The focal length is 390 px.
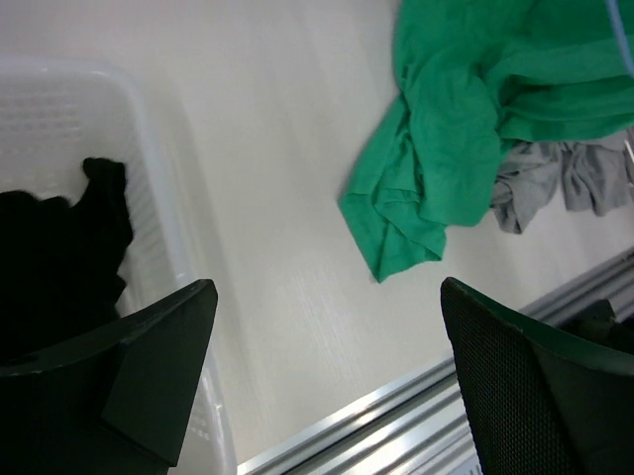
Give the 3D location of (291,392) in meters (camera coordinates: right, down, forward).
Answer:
(-0.032, 0.162, 0.406)

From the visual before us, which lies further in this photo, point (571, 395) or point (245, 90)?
point (245, 90)

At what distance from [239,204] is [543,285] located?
0.466 m

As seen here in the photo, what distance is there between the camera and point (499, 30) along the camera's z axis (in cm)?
53.3

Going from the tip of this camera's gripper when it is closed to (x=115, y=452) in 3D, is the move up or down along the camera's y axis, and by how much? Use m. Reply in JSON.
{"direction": "down", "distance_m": 0.027}

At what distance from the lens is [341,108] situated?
0.486 metres

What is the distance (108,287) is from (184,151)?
179mm

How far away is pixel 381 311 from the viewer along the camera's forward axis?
463 millimetres

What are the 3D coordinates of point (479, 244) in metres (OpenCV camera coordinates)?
(0.221, 0.010, 0.541)

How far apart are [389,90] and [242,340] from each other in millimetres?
373

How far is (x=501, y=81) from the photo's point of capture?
520mm

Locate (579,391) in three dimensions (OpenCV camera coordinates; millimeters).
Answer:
(45, 27, 67)

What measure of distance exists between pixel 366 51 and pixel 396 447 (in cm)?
49.8

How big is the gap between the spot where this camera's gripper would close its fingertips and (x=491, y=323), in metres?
0.064

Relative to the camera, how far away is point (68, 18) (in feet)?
1.239

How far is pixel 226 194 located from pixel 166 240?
0.137 m

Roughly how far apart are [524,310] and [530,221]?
5.13 inches

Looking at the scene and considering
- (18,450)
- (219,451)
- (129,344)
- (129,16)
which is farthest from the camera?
(129,16)

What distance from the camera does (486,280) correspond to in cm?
53.6

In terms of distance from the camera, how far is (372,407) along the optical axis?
17.27 inches

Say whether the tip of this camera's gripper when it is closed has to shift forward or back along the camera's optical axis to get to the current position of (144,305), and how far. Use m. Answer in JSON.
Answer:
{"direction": "forward", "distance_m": 0.173}

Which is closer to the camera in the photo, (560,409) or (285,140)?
(560,409)

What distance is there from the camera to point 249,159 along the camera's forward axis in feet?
1.403

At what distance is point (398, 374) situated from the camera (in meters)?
0.459

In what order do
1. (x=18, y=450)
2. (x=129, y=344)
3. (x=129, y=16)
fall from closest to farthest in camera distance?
(x=18, y=450)
(x=129, y=344)
(x=129, y=16)

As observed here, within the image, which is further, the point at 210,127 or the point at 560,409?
the point at 210,127

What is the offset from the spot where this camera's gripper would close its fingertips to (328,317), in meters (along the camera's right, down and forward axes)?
(0.006, 0.070, 0.286)
